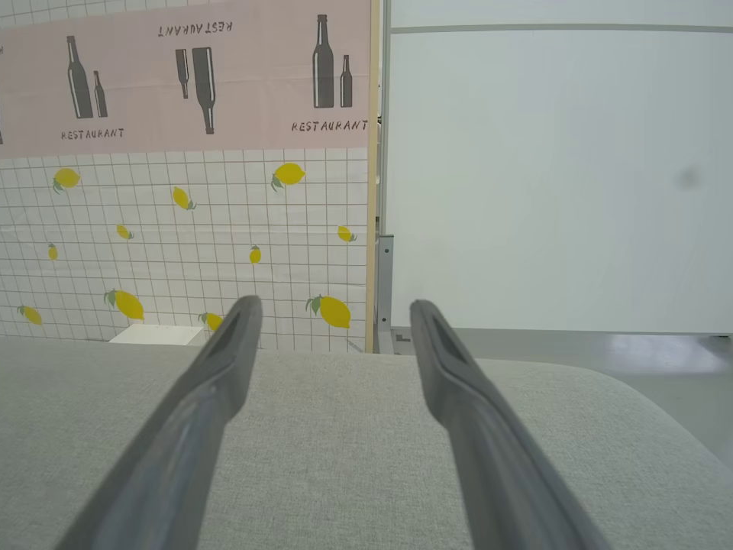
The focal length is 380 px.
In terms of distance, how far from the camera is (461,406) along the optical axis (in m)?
0.079

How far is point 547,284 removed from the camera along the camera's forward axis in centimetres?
113.4

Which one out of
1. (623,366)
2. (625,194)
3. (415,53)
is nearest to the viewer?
(415,53)

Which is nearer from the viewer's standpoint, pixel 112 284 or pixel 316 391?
pixel 316 391

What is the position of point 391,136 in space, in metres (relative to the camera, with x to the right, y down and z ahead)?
(0.064, -0.366, 1.011)

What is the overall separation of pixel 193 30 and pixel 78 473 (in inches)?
34.57

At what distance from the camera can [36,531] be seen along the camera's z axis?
0.228 meters

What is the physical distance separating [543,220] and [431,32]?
22.14 inches

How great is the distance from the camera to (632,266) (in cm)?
111.3

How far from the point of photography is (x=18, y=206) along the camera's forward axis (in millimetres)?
910

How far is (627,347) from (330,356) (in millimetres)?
1164

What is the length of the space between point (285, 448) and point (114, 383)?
0.225 metres

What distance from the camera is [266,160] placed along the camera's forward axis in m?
0.874

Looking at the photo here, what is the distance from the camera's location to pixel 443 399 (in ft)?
0.279

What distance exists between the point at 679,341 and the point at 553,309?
0.464 meters

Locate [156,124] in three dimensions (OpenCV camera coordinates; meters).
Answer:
(-0.500, -0.360, 0.846)

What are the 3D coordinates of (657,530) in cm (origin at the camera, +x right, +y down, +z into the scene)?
(19.6, 17.2, 26.9)

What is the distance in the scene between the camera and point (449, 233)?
109.0 centimetres

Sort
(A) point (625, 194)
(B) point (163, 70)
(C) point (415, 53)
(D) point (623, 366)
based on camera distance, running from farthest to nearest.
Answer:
1. (D) point (623, 366)
2. (A) point (625, 194)
3. (C) point (415, 53)
4. (B) point (163, 70)

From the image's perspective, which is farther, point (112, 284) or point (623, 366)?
point (623, 366)

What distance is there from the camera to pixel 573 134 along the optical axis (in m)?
1.007

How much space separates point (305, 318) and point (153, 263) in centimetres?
43.5
